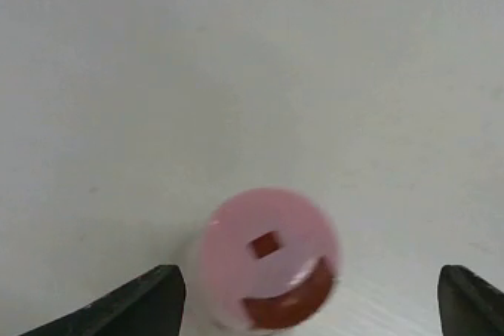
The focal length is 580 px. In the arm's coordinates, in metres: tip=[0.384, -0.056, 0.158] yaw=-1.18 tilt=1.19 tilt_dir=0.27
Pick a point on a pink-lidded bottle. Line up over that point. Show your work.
Pink-lidded bottle: at (270, 255)
Where the gripper would land: (277, 300)
Gap right in the picture ≈ -0.004 m
Gap up in the picture ≈ 0.015 m
Picture right, in the arm's axes = (cos(yaw), sin(yaw)) = (cos(-1.18), sin(-1.18)) = (0.381, -0.925)
Picture up, in the arm's axes = (-sin(yaw), cos(yaw)) = (0.925, 0.381)
Move = gap right * picture right + gap up * picture up = -0.004 * (0.381, -0.925) + 0.015 * (0.925, 0.381) = (0.012, 0.009) m
New position = tip + move = (0.384, -0.056) + (0.012, 0.009) = (0.396, -0.047) m
Distance to move = sqrt(0.012^2 + 0.009^2) = 0.015 m
Lined up before the move (within 0.02 m)? 0.015 < 0.02, so yes
